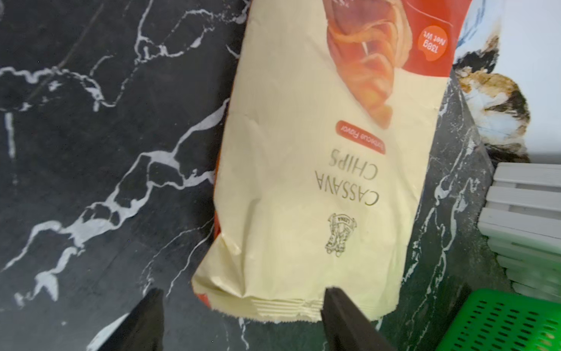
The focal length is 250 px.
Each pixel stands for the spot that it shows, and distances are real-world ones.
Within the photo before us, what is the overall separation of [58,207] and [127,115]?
0.163 ft

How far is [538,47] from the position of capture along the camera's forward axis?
0.264m

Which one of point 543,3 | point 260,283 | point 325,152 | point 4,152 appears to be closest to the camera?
point 4,152

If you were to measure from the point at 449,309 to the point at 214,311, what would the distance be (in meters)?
0.275

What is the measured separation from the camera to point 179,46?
5.01 inches

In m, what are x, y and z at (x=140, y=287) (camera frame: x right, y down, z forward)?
(-0.073, 0.054, 0.127)

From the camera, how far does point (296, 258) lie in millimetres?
159

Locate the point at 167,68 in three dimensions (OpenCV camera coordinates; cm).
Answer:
(-6.0, -5.3, 12.5)

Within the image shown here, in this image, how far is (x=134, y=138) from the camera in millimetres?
119

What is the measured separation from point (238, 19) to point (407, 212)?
19.2 cm

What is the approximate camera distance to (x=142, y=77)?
11.8 centimetres

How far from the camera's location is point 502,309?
0.941 feet

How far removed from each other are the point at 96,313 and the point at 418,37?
0.289m

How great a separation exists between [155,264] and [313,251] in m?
0.094

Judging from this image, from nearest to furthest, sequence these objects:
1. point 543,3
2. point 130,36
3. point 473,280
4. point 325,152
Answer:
point 130,36 → point 325,152 → point 543,3 → point 473,280

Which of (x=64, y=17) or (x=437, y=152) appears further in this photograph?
(x=437, y=152)

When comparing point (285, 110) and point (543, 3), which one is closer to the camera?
point (285, 110)

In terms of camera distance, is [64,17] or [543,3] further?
[543,3]

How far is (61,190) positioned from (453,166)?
0.342m

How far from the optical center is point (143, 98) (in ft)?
0.392

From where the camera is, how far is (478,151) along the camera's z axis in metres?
0.328

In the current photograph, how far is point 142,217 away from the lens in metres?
0.124

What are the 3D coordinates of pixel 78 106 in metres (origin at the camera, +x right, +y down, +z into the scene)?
(-0.093, -0.030, 0.104)
